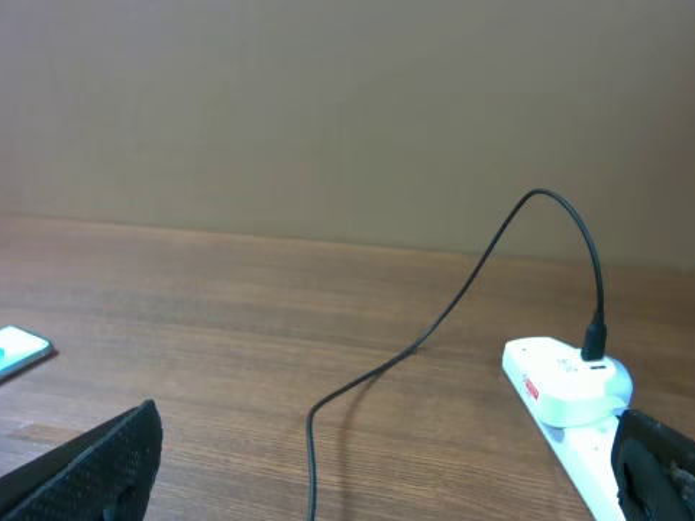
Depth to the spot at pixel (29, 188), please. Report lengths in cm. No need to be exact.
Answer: 74
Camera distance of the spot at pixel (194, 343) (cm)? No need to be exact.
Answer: 45
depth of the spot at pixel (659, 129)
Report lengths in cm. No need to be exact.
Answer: 49
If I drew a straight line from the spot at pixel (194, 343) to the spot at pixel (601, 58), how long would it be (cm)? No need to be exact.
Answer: 51
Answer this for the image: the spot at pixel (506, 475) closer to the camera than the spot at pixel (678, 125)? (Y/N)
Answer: Y
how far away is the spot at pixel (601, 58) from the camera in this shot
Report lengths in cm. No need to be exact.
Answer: 48
